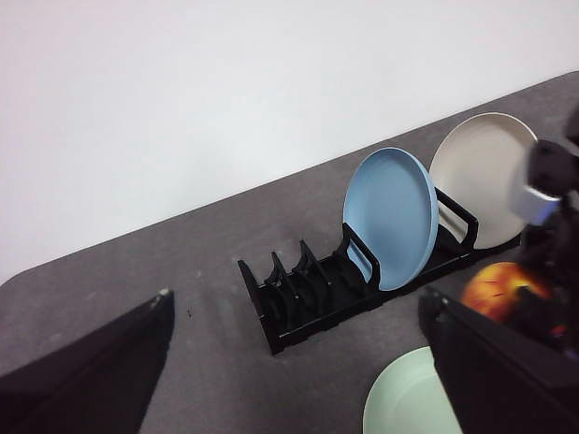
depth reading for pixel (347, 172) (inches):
34.8
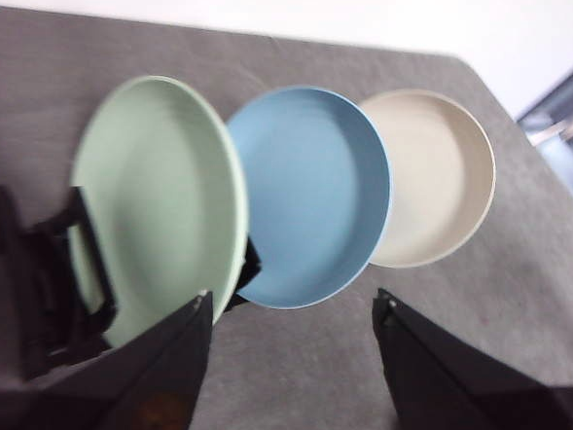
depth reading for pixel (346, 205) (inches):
14.9
